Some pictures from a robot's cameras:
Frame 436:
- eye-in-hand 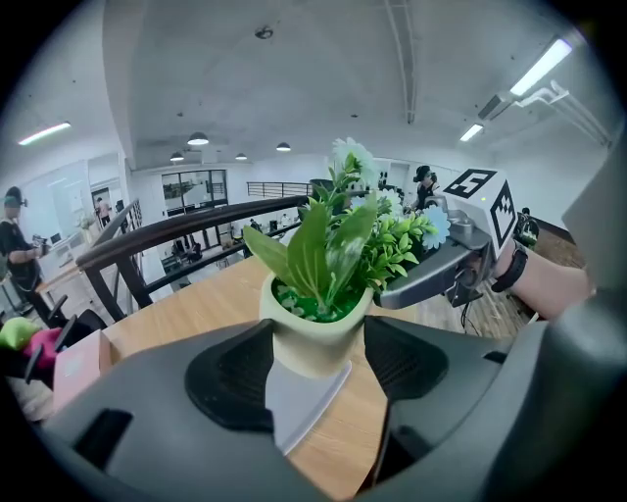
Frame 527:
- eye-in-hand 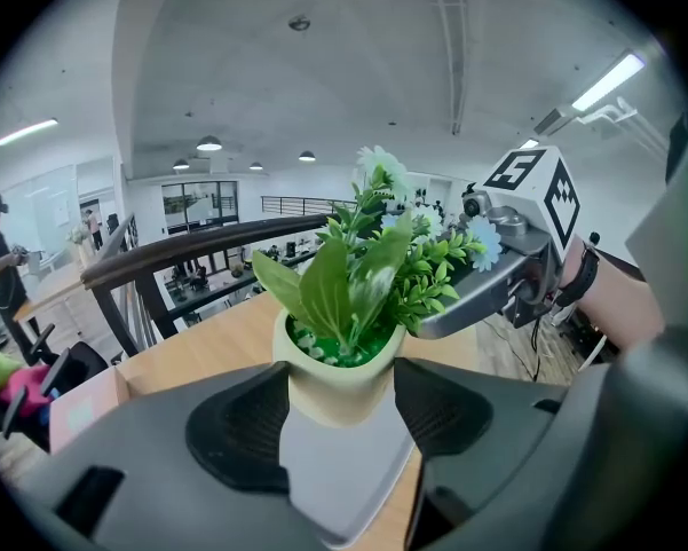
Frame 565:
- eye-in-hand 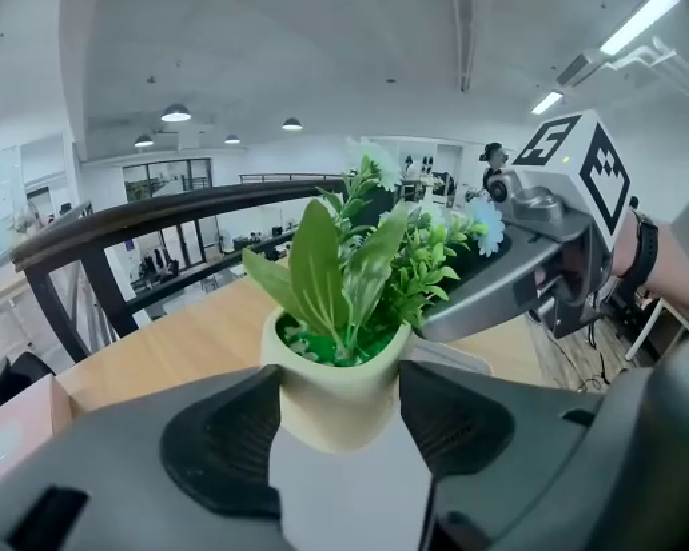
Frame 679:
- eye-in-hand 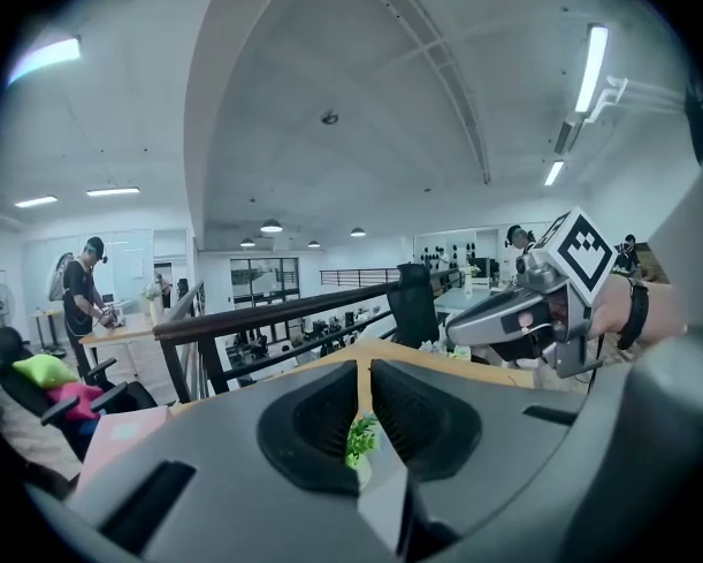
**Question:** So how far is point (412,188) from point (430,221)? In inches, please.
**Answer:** 52.0

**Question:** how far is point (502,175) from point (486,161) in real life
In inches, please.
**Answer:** 47.8

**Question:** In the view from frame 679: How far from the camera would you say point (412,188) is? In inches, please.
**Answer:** 193.4

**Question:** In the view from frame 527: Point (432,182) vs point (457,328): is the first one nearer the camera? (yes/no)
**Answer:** no

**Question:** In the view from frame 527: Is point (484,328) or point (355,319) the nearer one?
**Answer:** point (355,319)

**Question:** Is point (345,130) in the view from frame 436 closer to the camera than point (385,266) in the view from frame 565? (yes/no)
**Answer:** no

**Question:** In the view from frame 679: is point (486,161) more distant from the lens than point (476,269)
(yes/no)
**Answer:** yes

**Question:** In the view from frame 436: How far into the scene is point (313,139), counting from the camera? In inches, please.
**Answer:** 202.6

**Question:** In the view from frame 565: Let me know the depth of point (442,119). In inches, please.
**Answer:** 162.6

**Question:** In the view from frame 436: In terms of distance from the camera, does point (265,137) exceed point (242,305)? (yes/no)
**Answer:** yes

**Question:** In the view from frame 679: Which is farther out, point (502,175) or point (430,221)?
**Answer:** point (430,221)

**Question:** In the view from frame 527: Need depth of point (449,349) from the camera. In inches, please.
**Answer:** 18.9

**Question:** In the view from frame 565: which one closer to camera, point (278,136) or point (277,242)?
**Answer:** point (277,242)

